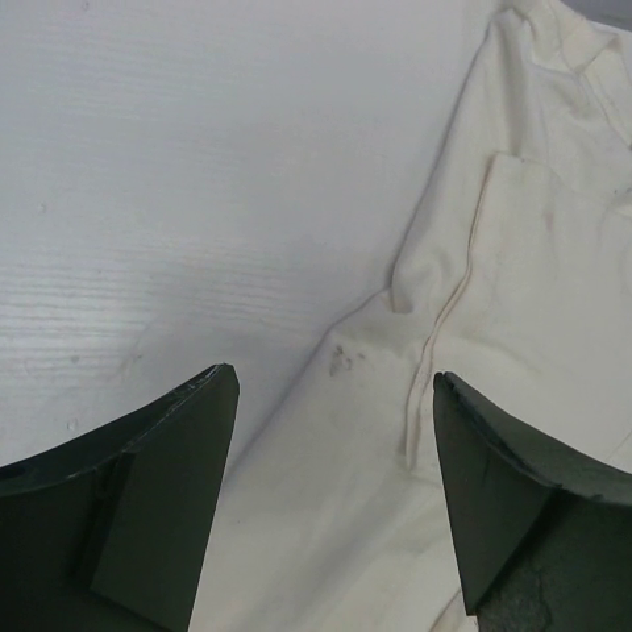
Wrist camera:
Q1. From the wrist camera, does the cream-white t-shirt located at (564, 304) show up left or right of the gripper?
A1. Right.

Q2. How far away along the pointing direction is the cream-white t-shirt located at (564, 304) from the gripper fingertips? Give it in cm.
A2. 12.5 cm.

